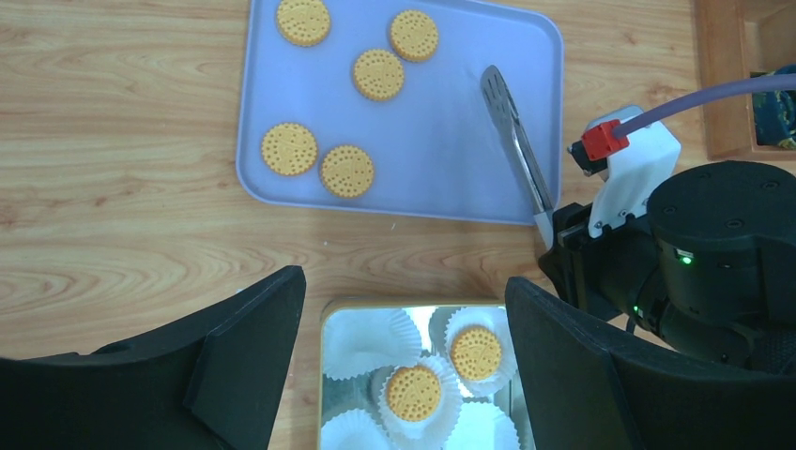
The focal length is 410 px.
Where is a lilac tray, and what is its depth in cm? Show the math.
Location: (426, 133)
Endpoints: (241, 93), (561, 117)
Apparent size = √((561 - 241)² + (117 - 93)²) = 321 px
Real size ≈ 31.4 cm
Depth = focal length × real size / apparent size = 410 × 31.4 / 321 = 40.1 cm
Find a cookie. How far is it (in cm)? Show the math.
Location: (376, 66)
Endpoints: (353, 75), (404, 75)
Apparent size = 404 - 353 = 51 px
Real size ≈ 4.8 cm
Depth = focal length × real size / apparent size = 410 × 4.8 / 51 = 38.6 cm
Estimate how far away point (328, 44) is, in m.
0.378
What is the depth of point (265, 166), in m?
0.359
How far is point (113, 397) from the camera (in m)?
0.054
